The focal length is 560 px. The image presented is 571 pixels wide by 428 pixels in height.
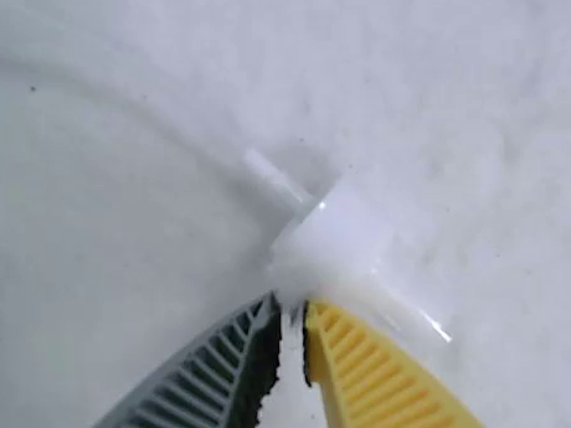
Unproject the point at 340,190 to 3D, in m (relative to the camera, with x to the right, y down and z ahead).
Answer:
(0.013, -0.006, 0.132)

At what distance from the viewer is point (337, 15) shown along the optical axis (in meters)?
0.127

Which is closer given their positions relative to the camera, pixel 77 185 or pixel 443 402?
pixel 443 402

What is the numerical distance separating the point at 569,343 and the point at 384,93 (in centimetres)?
7.3

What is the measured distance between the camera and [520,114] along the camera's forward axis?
122mm

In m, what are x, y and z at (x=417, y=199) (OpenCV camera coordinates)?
(0.031, -0.004, 0.130)

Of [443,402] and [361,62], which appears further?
[361,62]

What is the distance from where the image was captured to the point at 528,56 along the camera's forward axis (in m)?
0.120

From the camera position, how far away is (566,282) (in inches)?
4.95

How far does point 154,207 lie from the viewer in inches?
5.66

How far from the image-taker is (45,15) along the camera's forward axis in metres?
0.141

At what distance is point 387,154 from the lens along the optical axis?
13.0 cm

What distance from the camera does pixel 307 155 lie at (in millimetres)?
134

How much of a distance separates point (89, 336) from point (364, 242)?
0.079m

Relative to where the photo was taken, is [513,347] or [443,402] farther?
[513,347]

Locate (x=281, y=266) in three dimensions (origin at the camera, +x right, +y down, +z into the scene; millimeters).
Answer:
(-1, 12, 133)

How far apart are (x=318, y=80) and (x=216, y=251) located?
49 mm

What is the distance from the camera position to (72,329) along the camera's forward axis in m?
0.154

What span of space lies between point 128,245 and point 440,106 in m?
0.085

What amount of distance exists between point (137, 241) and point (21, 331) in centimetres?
4.3

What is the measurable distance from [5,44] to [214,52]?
0.053 m
